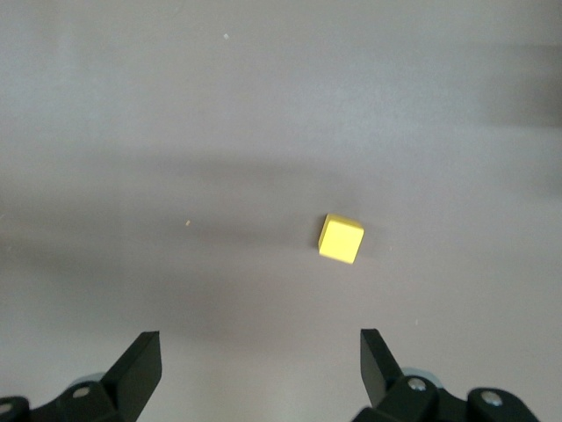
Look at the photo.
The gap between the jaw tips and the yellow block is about 12.8 inches.
